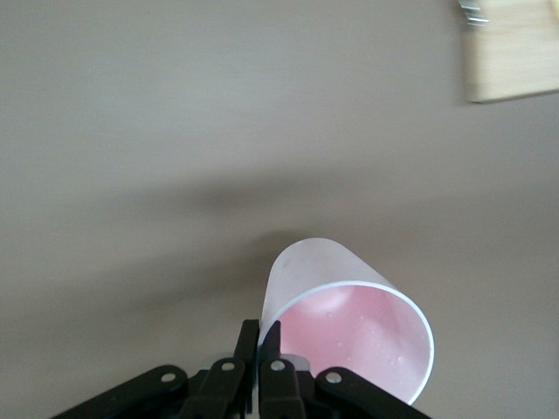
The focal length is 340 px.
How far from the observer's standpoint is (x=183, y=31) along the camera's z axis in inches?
9.93

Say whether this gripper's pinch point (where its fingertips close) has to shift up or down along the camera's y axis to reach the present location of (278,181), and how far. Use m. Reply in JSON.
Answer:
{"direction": "up", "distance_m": 0.089}

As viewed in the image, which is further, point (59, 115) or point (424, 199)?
point (424, 199)

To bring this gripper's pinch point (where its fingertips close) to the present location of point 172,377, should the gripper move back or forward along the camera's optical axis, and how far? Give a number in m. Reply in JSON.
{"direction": "back", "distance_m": 0.056}

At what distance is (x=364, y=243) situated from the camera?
1.019 feet

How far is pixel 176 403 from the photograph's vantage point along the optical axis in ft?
0.35

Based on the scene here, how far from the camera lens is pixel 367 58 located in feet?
0.91

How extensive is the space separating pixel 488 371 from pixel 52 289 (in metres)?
0.44

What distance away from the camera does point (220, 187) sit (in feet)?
0.92

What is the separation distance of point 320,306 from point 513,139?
0.798ft

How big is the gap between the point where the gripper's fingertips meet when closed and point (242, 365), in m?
0.05

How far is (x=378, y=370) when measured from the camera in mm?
177

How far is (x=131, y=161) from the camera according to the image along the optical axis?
265mm

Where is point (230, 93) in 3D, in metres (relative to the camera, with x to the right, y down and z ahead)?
(-0.041, -0.094, 0.266)

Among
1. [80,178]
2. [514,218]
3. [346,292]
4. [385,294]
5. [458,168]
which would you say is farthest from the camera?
[514,218]

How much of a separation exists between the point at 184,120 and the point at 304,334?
7.19 inches

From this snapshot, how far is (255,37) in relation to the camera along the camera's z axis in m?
0.26

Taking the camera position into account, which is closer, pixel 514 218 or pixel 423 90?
pixel 423 90

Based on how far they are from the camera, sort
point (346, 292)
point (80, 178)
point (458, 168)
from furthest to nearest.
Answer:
1. point (458, 168)
2. point (80, 178)
3. point (346, 292)

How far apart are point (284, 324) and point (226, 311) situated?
4.02 inches

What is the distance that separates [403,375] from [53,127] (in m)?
0.28

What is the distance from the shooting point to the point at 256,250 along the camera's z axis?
0.30 meters

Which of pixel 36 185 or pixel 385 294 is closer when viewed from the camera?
pixel 385 294

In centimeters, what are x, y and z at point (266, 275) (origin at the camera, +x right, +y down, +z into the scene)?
(-1.4, 5.5, 30.2)

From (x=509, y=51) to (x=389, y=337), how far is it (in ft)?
0.89

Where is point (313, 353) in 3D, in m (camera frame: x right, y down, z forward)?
(0.018, 0.083, 0.201)

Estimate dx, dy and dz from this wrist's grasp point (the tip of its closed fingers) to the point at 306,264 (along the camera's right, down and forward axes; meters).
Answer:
(0.023, -0.035, 0.016)
